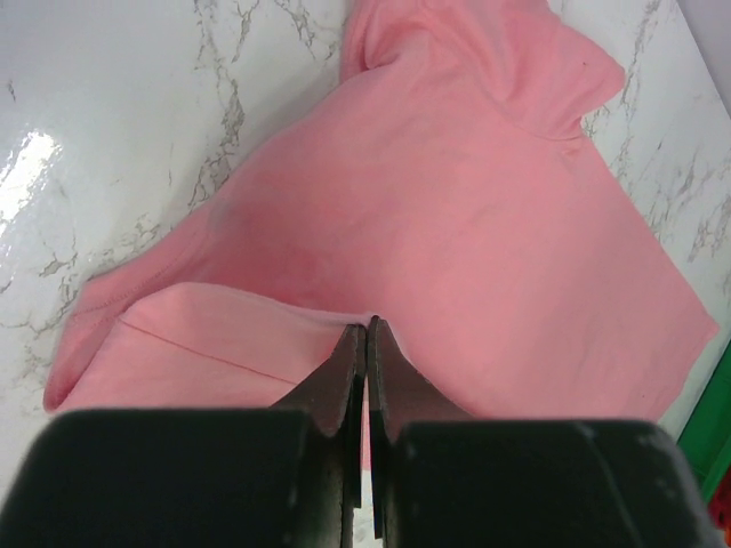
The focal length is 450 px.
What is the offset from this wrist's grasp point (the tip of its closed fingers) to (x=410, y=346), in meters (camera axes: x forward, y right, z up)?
(0.194, 0.031, -0.036)

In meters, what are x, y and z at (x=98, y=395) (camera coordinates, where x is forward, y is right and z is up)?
(0.233, -0.143, -0.063)

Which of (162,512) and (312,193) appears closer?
(162,512)

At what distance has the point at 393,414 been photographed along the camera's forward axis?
74 mm

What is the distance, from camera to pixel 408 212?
311 millimetres

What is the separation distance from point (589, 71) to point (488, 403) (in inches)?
11.44

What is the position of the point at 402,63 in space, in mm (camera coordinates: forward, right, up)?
(281, 19, 134)

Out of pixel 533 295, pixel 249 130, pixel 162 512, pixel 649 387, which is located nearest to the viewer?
pixel 162 512

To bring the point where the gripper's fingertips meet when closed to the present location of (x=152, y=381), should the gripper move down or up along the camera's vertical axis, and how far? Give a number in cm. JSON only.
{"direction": "down", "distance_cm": 4.0}

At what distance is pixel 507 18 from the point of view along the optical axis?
308 millimetres

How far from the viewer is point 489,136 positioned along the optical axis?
1.071ft

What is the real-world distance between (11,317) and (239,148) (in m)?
0.142

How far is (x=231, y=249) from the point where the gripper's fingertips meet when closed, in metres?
0.137

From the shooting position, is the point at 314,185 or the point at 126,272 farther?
the point at 314,185

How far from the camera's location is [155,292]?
235 millimetres

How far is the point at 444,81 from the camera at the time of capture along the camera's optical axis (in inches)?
11.73

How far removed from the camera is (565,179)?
375mm

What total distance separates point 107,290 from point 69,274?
0.020m

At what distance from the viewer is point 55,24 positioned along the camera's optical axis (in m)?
0.199

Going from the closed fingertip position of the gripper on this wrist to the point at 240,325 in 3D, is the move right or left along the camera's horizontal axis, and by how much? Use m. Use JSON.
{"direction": "left", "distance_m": 0.075}

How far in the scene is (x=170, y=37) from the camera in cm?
22.1

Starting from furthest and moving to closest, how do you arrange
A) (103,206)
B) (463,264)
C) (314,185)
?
(463,264) → (314,185) → (103,206)

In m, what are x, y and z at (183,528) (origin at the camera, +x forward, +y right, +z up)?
(0.029, -0.012, -0.016)

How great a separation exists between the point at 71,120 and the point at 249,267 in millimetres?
113

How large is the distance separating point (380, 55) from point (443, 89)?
0.051m

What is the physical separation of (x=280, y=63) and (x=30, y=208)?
14.6 centimetres
